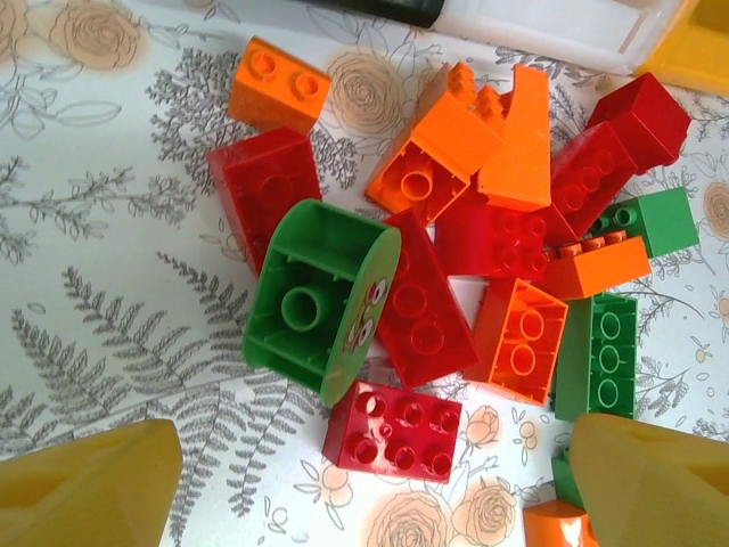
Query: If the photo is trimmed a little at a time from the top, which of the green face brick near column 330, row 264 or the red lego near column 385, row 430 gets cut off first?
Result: the green face brick
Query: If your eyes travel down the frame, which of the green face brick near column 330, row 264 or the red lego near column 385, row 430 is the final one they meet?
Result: the red lego
